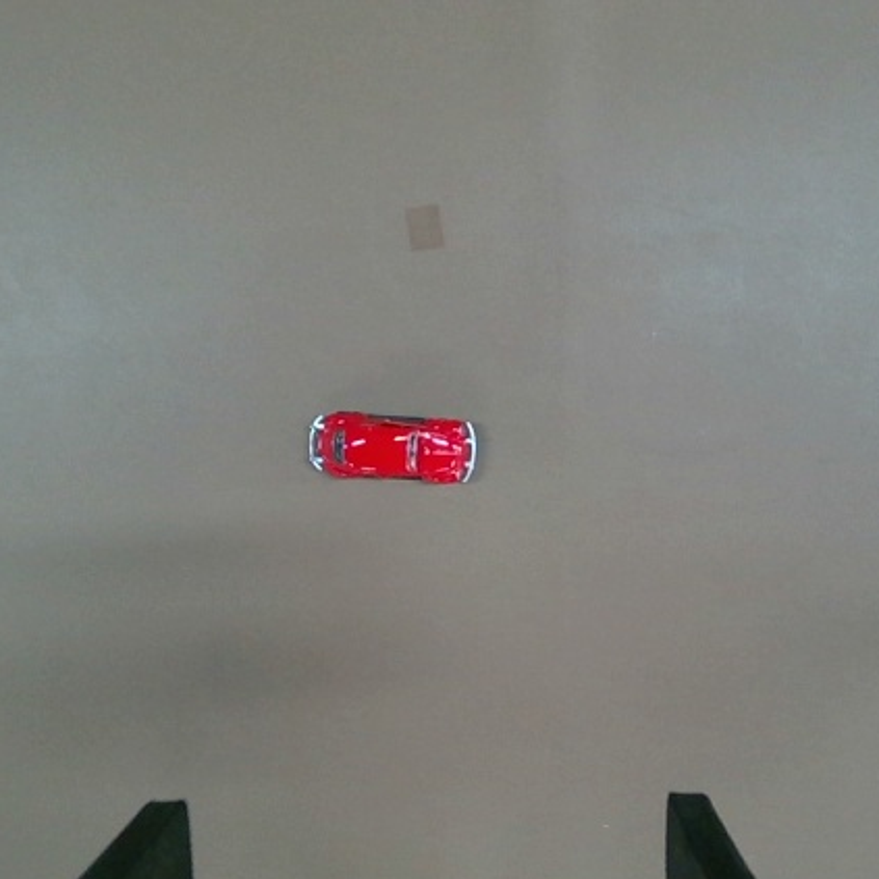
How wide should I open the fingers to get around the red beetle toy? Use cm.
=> 4.2 cm
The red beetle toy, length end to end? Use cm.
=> 12.1 cm
